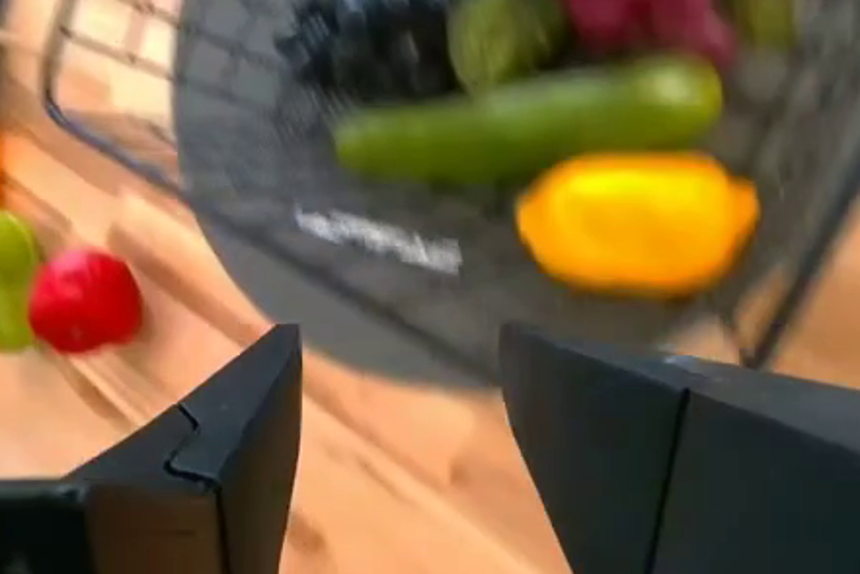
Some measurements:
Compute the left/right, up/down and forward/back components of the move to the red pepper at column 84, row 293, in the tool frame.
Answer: 16.6 cm left, then 10.7 cm down, then 24.4 cm forward
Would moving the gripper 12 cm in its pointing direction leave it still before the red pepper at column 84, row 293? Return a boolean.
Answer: true
